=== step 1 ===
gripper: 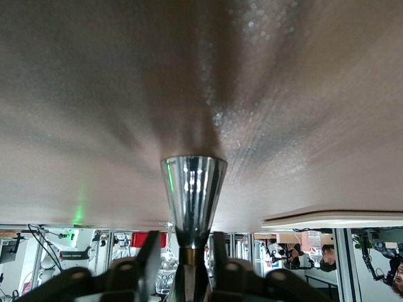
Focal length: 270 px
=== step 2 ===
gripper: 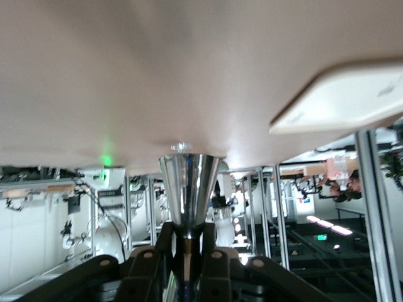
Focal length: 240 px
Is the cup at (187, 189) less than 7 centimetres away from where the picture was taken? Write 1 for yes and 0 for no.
0
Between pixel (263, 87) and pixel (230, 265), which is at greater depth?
Pixel (263, 87).
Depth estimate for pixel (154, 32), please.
Approximately 19.7 centimetres.
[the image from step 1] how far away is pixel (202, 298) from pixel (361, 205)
Approximately 29.2 centimetres.
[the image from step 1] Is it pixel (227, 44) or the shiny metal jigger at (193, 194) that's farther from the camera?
The shiny metal jigger at (193, 194).
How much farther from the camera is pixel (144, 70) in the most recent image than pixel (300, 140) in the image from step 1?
14.2 centimetres.
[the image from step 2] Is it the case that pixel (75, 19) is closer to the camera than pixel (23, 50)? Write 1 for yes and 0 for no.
1
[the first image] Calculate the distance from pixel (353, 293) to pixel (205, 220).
Approximately 78.9 centimetres.
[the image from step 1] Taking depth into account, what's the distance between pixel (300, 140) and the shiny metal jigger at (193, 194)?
Approximately 6.1 centimetres.
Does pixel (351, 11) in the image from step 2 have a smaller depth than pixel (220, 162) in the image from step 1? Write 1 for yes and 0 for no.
0
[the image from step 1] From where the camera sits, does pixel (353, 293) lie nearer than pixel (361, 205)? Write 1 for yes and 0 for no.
0
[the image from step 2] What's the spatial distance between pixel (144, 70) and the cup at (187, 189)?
Approximately 17.0 centimetres.
